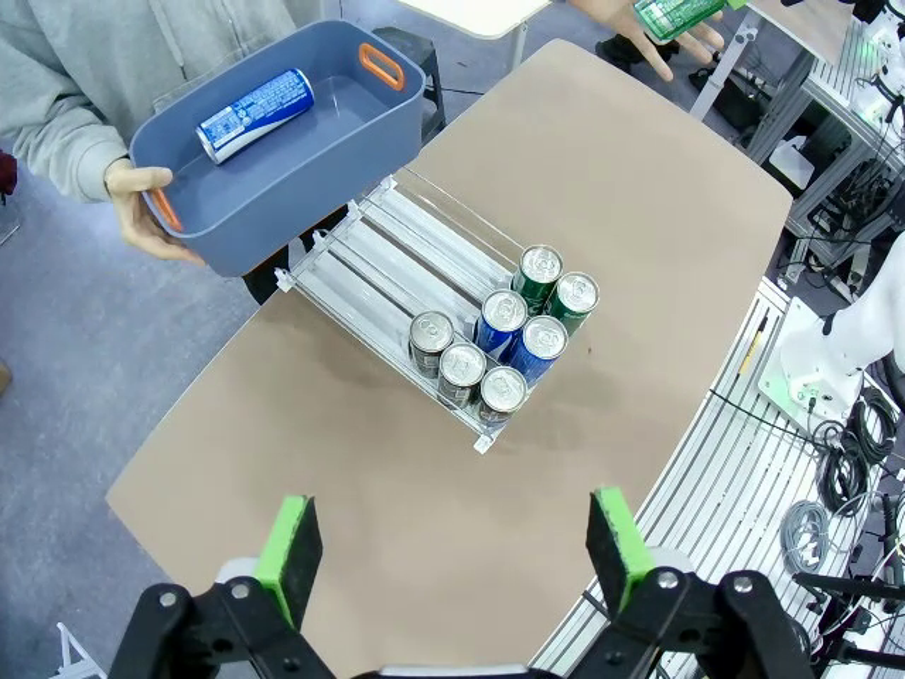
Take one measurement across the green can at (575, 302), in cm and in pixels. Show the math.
Physical size ≈ 4.9 cm
Edges: (555, 285), (588, 312)
Size in the image = √((588 - 555)² + (312 - 285)²) = 43 px
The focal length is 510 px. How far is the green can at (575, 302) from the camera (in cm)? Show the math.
Distance from the camera = focal length × physical size / size in the image = 510 × 4.9 / 43 = 58.1 cm
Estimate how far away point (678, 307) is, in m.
0.740
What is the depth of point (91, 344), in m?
1.533
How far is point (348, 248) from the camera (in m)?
0.732
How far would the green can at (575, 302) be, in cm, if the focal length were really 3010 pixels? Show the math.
Distance from the camera = focal length × physical size / size in the image = 3010 × 4.9 / 43 = 343.0 cm
